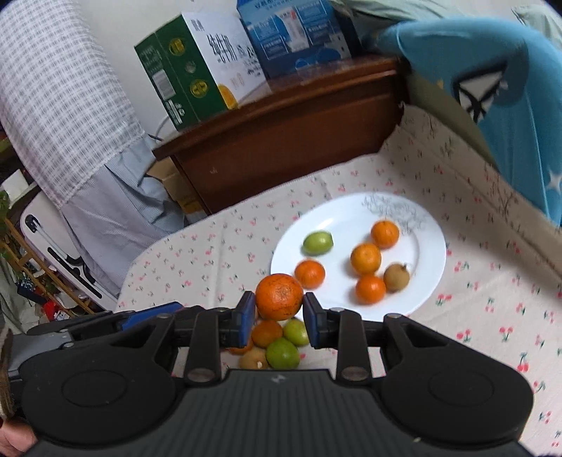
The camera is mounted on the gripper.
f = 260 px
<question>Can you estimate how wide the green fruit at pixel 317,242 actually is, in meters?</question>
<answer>about 0.04m</answer>
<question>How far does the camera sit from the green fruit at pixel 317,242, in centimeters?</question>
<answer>about 31cm</answer>
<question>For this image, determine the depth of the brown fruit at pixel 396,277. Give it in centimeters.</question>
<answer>about 23cm</answer>
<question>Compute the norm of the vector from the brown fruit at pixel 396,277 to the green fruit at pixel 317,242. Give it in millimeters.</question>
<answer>about 107mm</answer>
